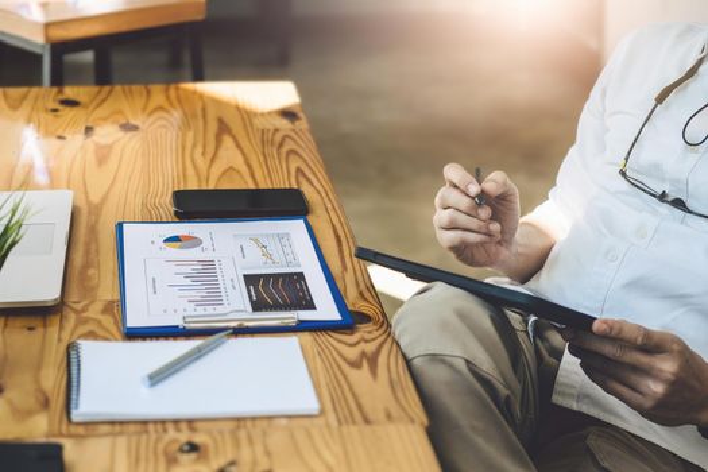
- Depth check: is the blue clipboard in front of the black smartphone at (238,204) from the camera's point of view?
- Yes.
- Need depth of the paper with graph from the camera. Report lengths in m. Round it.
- 1.5m.
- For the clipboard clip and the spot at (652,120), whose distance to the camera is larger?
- The spot at (652,120).
